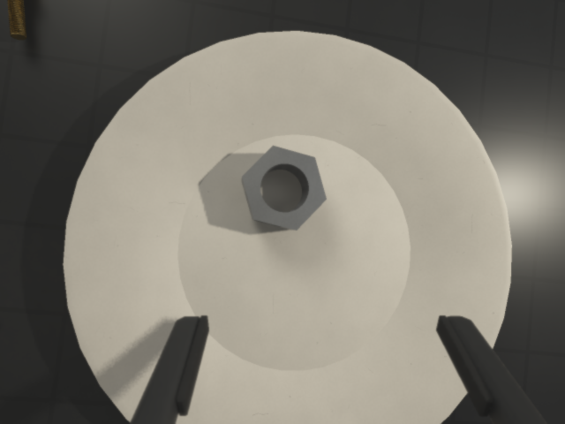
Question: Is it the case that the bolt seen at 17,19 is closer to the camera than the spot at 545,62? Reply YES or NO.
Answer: YES

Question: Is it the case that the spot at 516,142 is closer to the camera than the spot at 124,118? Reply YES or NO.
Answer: NO

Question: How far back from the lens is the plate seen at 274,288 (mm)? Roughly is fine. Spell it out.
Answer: one hundred seventy-two millimetres

